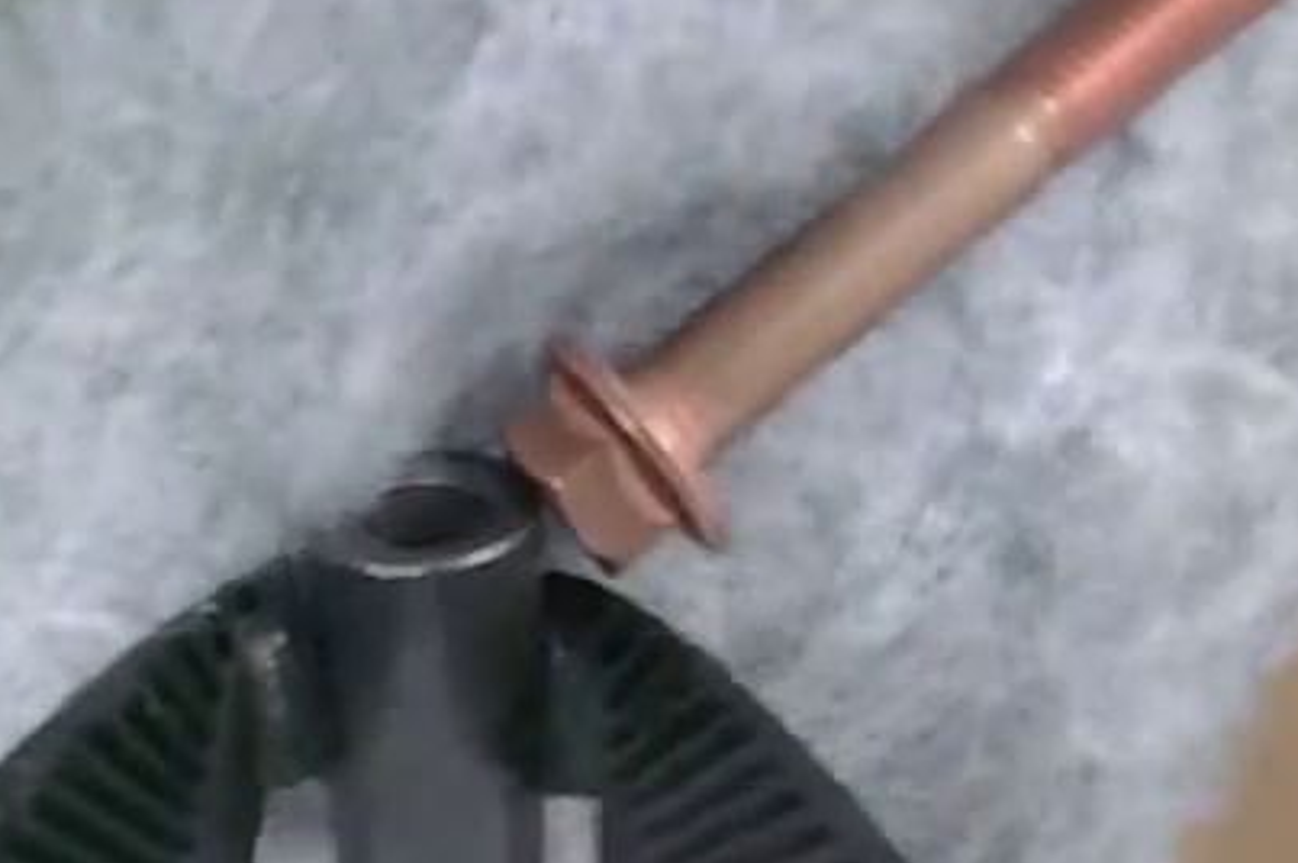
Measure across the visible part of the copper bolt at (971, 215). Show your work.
True size ~ 7.4 cm
Opposite edges: (553, 503), (1222, 44)
Size in the image = sqrt((1222 - 553)**2 + (503 - 44)**2) = 811 px
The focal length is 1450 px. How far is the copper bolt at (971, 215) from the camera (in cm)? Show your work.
Depth = focal length * true size / size in the image = 1450 * 7.4 / 811 = 13.2 cm
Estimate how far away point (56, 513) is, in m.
0.118
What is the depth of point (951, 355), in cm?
13.9
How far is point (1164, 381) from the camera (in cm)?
14.7
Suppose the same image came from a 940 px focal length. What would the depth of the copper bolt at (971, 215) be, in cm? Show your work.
Depth = focal length * true size / size in the image = 940 * 7.4 / 811 = 8.6 cm
